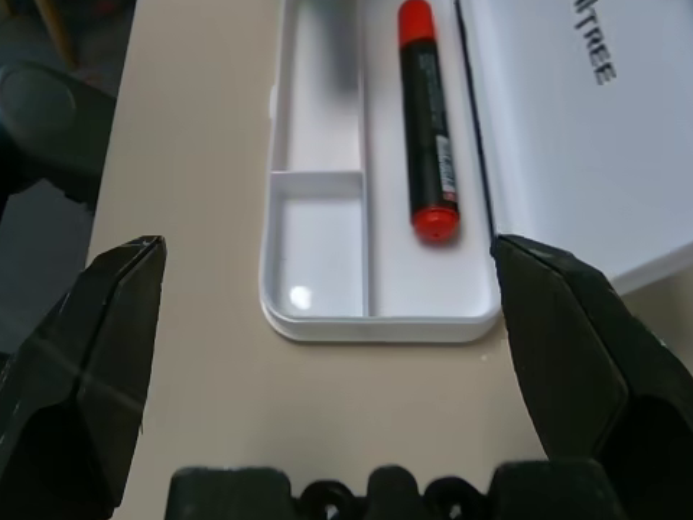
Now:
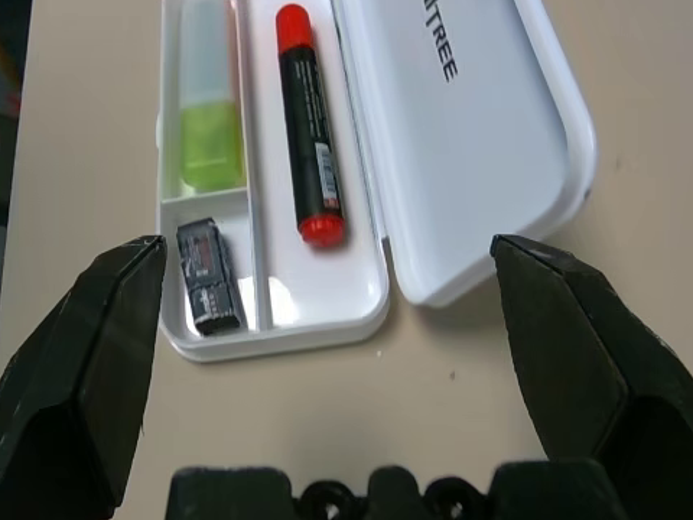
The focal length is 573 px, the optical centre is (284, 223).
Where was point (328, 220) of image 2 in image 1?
[446, 213]
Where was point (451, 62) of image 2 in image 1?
[606, 66]
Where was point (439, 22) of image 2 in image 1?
[594, 25]
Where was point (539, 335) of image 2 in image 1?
on the gripper
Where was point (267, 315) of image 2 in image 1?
[371, 302]
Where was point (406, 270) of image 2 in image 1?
hidden
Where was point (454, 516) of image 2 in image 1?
on the gripper
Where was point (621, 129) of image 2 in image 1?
out of view
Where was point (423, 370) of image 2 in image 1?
hidden
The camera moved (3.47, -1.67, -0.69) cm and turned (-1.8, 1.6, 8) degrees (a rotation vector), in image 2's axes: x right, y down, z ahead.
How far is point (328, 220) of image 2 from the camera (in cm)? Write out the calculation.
Match in image 1: (446, 213)
Lens distortion: small
Without the rotation = (446, 213) rotated by (1.8, -1.6, -8) degrees = (425, 174)
Parallax in x = 425 - 328 = 97 px
Pixels from centre = 425 - 284 = 141 px
Depth = (focal length × move right - pixels from centre × move ahead) / parallax = (573 × 3.47 - 141 × (-0.69)) / 97 = (1988.31 - (-97.29)) / 97 = 2085.6 / 97 = 21.5 cm
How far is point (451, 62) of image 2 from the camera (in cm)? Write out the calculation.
Match in image 1: (606, 66)
Lens distortion: small
Without the rotation = (606, 66) rotated by (1.8, -1.6, -8) degrees = (563, 7)
Parallax in x = 563 - 451 = 112 px
Pixels from centre = 563 - 284 = 279 px
Depth = (focal length × move right - pixels from centre × move ahead) / parallax = (573 × 3.47 - 279 × (-0.69)) / 112 = (1988.31 - (-192.51)) / 112 = 2180.82 / 112 = 19.5 cm
